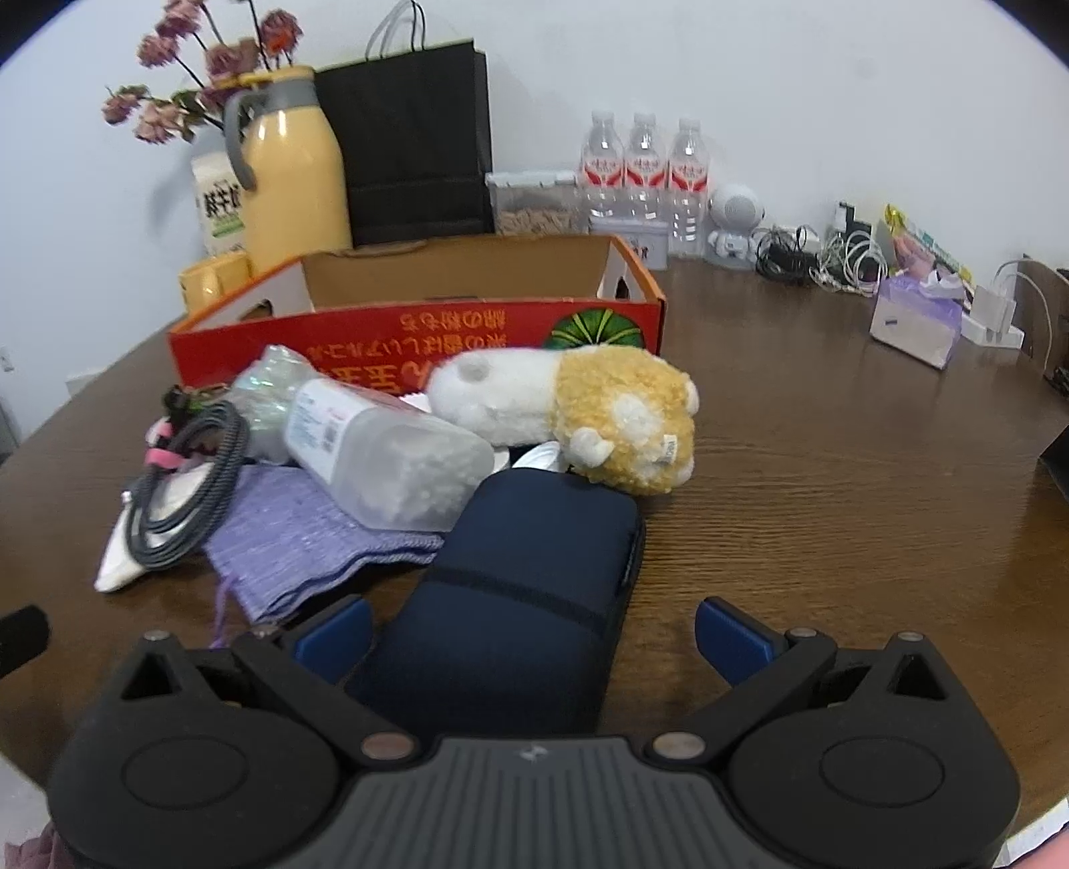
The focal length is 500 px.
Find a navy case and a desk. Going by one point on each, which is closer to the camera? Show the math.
Navy case: at (521, 595), depth ≈ 15.0 cm
Desk: at (834, 481), depth ≈ 24.1 cm
Comparison: 15.0 < 24.1
Closer to the camera: navy case
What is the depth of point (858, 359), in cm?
38.6
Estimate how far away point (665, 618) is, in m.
0.18
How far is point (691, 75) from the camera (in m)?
0.52
